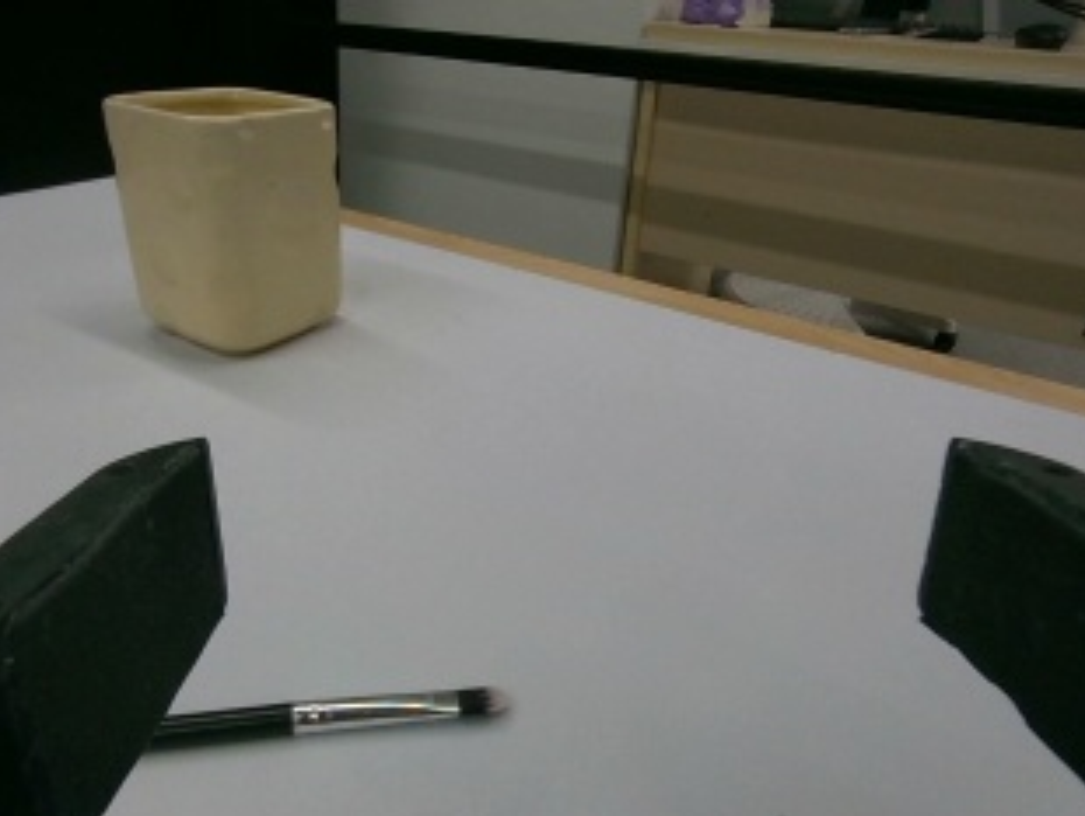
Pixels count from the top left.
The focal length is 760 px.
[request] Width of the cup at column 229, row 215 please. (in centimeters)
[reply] About 9.7 cm
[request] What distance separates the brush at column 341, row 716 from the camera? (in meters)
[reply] About 0.185 m
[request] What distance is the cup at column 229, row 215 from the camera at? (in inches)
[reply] About 12.8 in
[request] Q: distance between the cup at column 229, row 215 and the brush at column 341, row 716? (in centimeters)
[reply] About 22.5 cm
